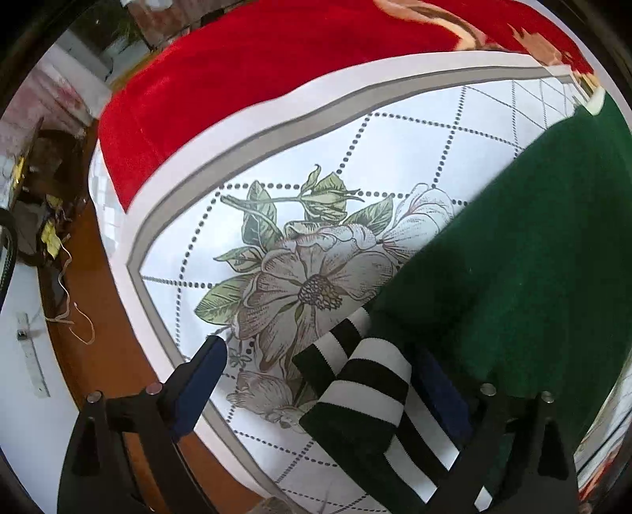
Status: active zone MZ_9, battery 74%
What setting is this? It looks like a bedroom, with a bed covered in patterned fabric beside a brown floor.
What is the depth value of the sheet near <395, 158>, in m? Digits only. 0.117
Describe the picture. A two-fingered gripper is over a dark green garment with black and white striped bands, lying on white floral bedding next to a red blanket.
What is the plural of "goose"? Geese
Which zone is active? The active zone is MZ_9.
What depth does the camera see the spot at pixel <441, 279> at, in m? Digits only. 0.102
